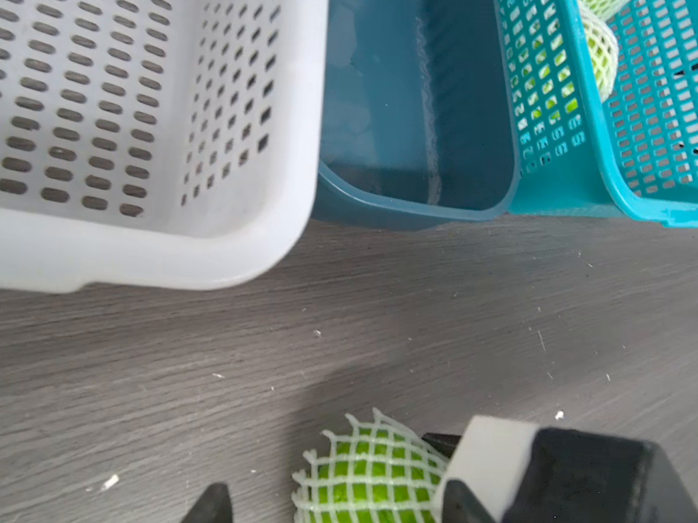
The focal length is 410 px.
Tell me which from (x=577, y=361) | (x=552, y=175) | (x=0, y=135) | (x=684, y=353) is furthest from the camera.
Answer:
(x=684, y=353)

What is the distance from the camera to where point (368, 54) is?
302 mm

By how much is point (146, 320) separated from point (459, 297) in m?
0.21

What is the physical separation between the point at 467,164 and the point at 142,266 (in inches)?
9.38

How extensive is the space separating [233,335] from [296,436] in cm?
6.2

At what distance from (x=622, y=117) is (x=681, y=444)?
1.048ft

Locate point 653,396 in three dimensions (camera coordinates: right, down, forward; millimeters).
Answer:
(299, 126, 415)

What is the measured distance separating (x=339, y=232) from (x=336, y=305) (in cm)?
4.4

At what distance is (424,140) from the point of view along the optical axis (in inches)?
12.31

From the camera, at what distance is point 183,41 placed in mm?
226

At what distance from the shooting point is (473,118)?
0.29m

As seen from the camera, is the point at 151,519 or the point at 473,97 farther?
the point at 473,97

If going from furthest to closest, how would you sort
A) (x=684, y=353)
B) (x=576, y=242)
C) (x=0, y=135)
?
(x=684, y=353) → (x=576, y=242) → (x=0, y=135)

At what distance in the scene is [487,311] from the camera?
317mm

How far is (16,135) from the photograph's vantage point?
0.18m

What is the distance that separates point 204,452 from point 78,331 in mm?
79

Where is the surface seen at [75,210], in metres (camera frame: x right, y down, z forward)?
(-0.126, -0.022, 0.182)

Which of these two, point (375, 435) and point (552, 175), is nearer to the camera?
point (375, 435)

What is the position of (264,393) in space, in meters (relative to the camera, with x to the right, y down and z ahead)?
(-0.045, 0.067, 0.215)

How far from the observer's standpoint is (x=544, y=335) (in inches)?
13.65

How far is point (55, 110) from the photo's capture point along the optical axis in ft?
0.61

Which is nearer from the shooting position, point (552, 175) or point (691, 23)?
point (552, 175)

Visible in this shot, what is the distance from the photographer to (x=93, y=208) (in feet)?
0.63
